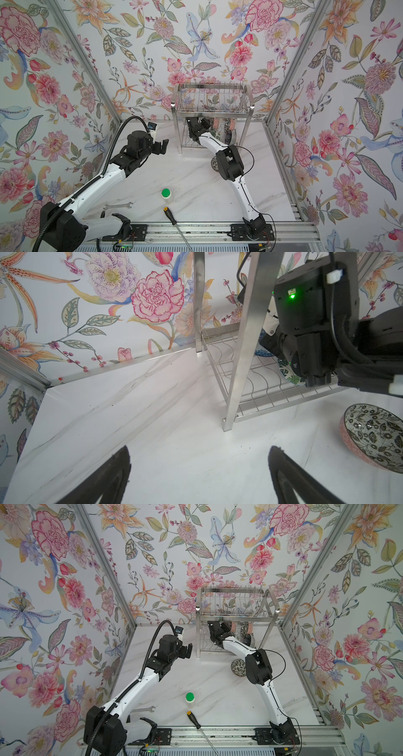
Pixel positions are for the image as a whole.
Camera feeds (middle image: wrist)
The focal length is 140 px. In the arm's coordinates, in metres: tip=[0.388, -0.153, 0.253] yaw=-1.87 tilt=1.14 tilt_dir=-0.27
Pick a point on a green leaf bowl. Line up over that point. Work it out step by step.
Green leaf bowl: at (287, 374)
Spot straight below the gripper: (206, 482)
Gap right in the image: about 0.231 m
Gap up in the image: about 0.218 m
Image right, in the arm's axes = (cos(yaw), sin(yaw)) = (cos(-1.87), sin(-1.87)) = (-0.295, -0.956)
Image up, in the arm's axes = (-sin(yaw), cos(yaw)) = (0.956, -0.295)
Move = gap right * image right + gap up * image up = 0.231 * (-0.295, -0.956) + 0.218 * (0.956, -0.295) = (0.140, -0.285) m
New position = tip + move = (0.388, -0.153) + (0.140, -0.285) = (0.528, -0.438) m
Length of the move = sqrt(0.140^2 + (-0.285)^2) = 0.318 m
Lined up already (within 0.02 m)? 0.318 >= 0.02, so no
